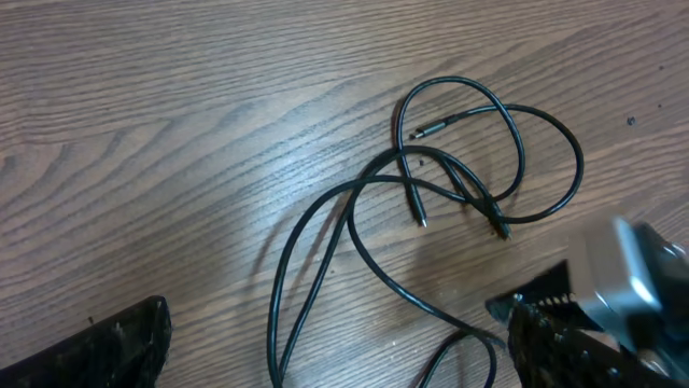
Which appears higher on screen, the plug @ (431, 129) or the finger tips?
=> the plug @ (431, 129)
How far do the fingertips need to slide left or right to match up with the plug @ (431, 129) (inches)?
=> 2.8 to the right
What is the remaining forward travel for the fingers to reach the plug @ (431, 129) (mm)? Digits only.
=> 211
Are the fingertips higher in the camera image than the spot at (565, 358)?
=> yes
